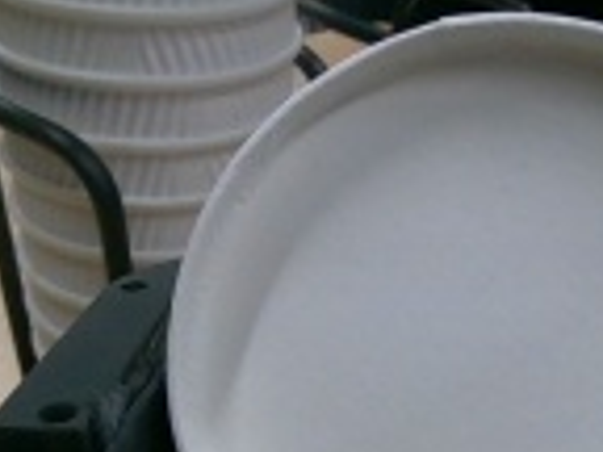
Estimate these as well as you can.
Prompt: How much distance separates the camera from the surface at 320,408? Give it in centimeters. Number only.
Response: 8.0

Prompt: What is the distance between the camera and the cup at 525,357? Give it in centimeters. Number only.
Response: 7.7

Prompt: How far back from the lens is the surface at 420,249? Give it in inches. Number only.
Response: 3.2

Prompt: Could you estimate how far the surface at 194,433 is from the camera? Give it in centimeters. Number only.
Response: 8.0

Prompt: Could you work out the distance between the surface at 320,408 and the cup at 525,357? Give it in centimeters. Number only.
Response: 1.9

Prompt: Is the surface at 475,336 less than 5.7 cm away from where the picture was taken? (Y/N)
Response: N.

